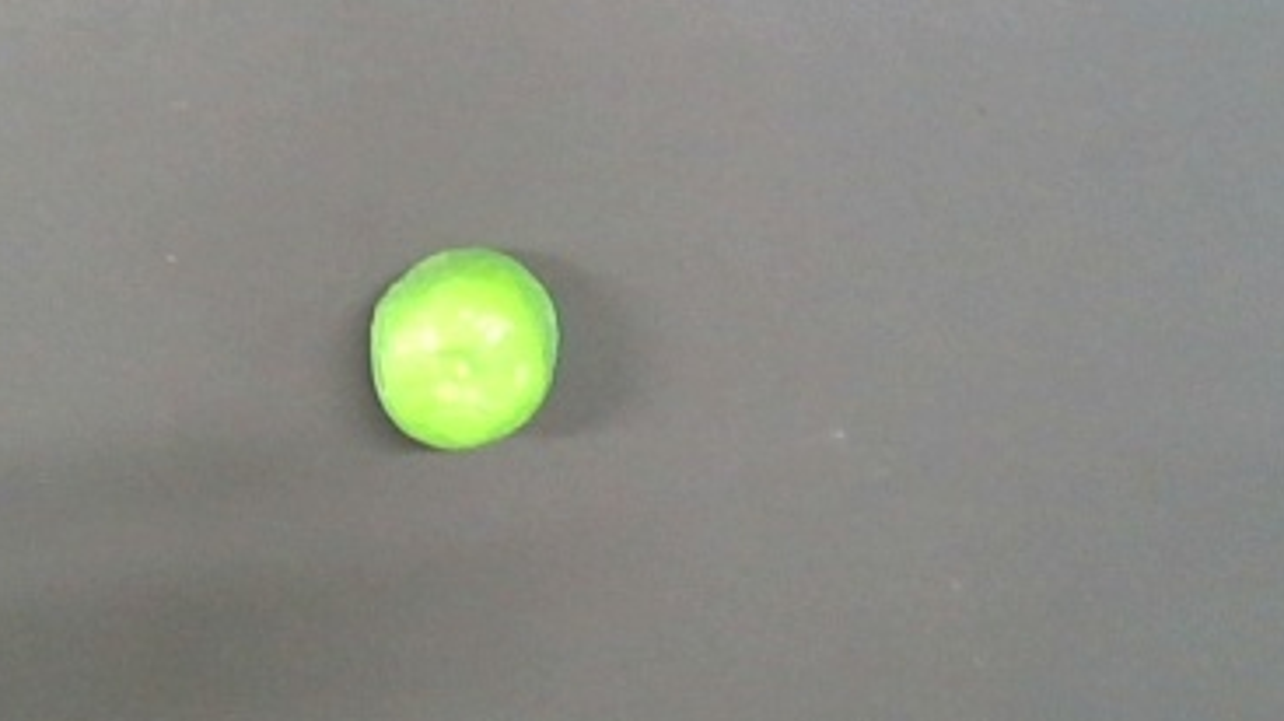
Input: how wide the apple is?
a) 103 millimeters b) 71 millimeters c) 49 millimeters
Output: b
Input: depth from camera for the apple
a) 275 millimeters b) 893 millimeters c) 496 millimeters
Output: c
